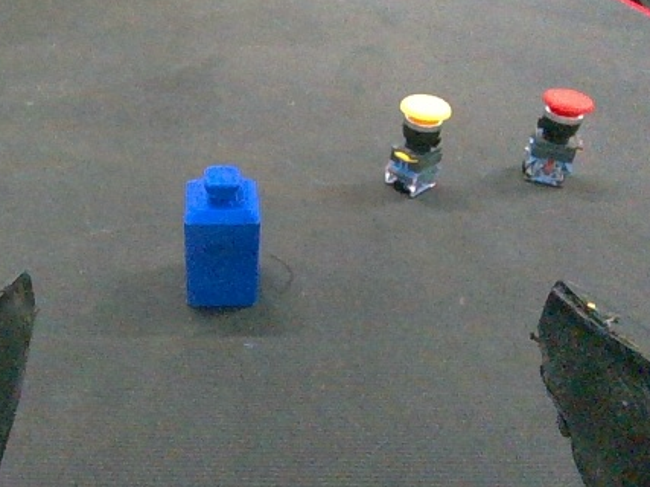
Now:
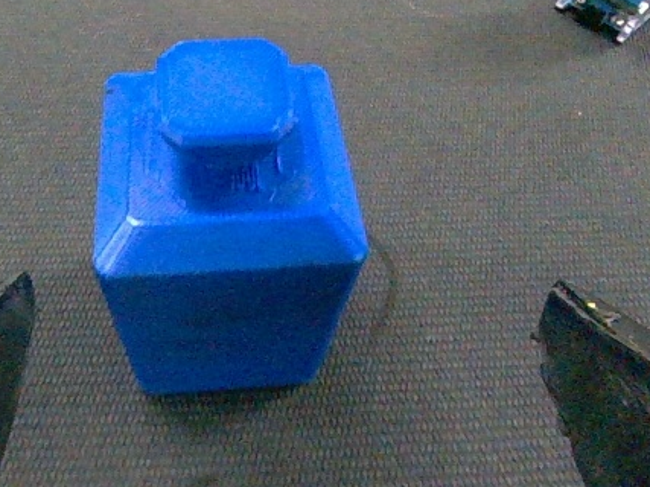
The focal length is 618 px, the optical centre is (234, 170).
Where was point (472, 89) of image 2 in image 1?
[339, 213]
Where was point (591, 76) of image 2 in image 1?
[395, 210]
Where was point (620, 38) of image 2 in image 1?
[411, 195]
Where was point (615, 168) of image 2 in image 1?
[396, 243]
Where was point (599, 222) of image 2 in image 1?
[382, 261]
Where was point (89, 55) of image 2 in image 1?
[165, 196]
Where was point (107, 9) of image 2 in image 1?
[174, 178]
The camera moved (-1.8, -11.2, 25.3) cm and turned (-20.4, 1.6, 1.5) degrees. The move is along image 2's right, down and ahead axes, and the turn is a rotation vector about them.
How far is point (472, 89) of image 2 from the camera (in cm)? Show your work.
In image 1: (339, 213)
Lens distortion: small
With the camera's turn undone = (339, 213) rotated by (20.4, -1.6, -1.5) degrees = (323, -15)
Parallax in x = 323 - 472 = -149 px
Pixels from centre = 323 - 234 = 89 px
Depth = (focal length * move right - pixels from centre * move ahead) / parallax = (618 * (-1.8) - 89 * 25.3) / (-149) = (-1112.4 - 2251.7) / (-149) = -3364.1 / (-149) = 22.6 cm
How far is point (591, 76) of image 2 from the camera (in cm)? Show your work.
In image 1: (395, 210)
Lens distortion: small
With the camera's turn undone = (395, 210) rotated by (20.4, -1.6, -1.5) degrees = (381, -19)
Parallax in x = 381 - 591 = -210 px
Pixels from centre = 381 - 234 = 147 px
Depth = (focal length * move right - pixels from centre * move ahead) / parallax = (618 * (-1.8) - 147 * 25.3) / (-210) = (-1112.4 - 3719.1) / (-210) = -4831.5 / (-210) = 23.0 cm
